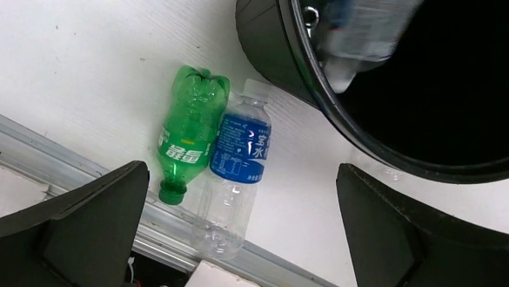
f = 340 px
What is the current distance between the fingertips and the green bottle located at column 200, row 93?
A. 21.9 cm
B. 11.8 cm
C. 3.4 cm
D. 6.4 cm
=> A
